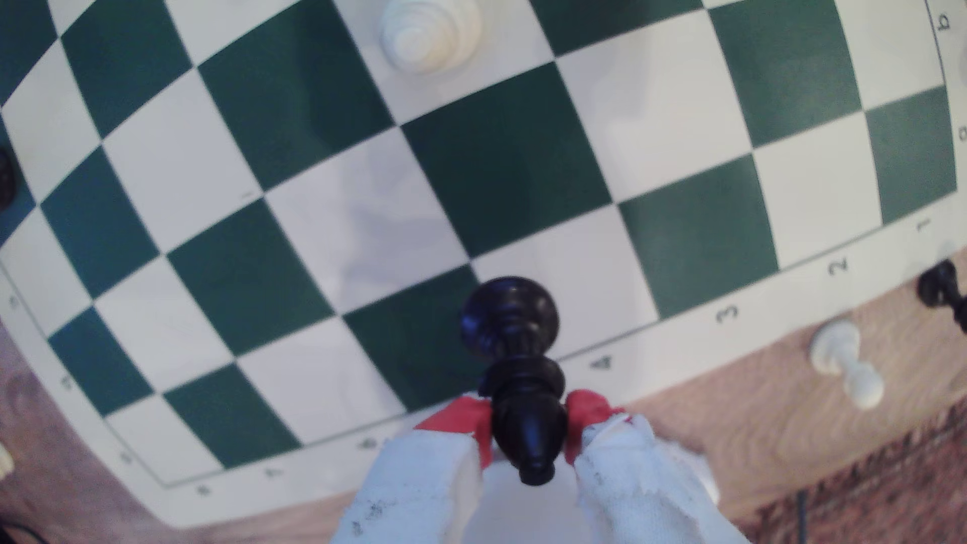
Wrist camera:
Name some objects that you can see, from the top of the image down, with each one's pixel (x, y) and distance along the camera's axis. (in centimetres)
green white chessboard: [243, 248], 14.4 cm
black chess piece: [938, 286], 15.2 cm
white chess piece: [834, 348], 16.2 cm

